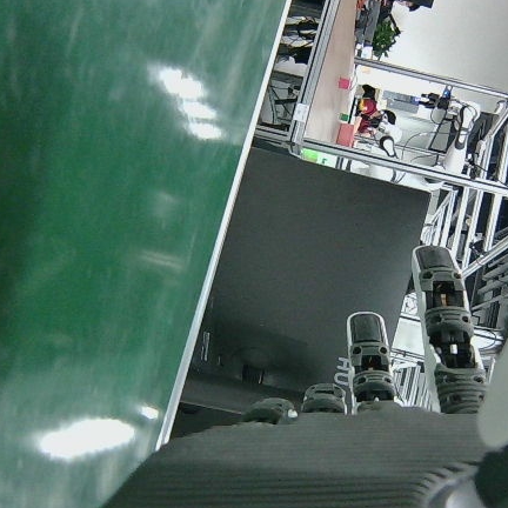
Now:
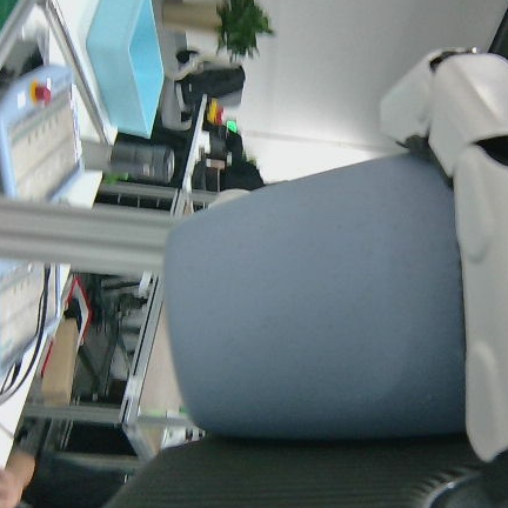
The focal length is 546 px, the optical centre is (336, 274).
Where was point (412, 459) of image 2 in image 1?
on the gripper
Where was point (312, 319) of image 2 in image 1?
out of view
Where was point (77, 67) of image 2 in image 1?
out of view
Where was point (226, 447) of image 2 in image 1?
on the gripper
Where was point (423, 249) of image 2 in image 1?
out of view
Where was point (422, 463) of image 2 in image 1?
on the gripper
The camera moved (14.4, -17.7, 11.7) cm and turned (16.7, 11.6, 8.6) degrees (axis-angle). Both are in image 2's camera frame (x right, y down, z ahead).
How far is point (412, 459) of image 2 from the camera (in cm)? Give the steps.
Match in image 1: it moves with the camera, so can't triangulate
Depth: about 10.3 cm
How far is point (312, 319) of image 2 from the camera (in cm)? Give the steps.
Match in image 1: out of view, so can't triangulate
Depth: about 10.5 cm
